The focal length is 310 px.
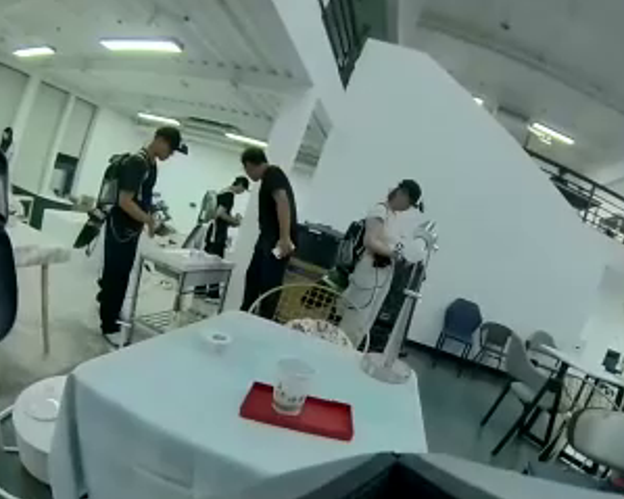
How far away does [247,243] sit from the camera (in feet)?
9.980

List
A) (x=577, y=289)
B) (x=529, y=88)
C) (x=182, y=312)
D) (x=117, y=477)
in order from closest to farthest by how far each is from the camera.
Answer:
1. (x=117, y=477)
2. (x=182, y=312)
3. (x=577, y=289)
4. (x=529, y=88)

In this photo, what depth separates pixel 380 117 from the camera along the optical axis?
357.9 centimetres

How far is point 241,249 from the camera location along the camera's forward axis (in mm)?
3048

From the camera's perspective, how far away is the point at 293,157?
120.81 inches

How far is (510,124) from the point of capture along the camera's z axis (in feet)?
15.412

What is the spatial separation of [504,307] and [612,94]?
4386 millimetres

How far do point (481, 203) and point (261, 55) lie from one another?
9.400 feet

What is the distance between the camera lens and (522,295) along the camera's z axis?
10.094ft

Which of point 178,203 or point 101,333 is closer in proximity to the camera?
point 101,333

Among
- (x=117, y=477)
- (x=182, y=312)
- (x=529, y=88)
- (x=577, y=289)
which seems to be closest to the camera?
(x=117, y=477)

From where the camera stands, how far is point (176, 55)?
3.680 meters

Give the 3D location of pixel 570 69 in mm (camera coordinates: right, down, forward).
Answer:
(3929, -3140, 3769)

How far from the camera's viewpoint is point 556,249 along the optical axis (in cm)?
300.8

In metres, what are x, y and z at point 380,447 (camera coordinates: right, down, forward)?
(0.106, 0.341, 0.468)

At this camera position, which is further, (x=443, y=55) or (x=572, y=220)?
(x=443, y=55)

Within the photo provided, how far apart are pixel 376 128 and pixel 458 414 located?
313.8 centimetres

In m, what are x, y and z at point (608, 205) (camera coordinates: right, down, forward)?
(4.789, -0.932, 3.816)

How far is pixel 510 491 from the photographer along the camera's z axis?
58mm

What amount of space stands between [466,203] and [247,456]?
137.78 inches

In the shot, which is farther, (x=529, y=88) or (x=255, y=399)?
(x=529, y=88)

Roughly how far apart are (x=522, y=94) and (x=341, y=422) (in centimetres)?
599.6

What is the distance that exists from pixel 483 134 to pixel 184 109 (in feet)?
15.317
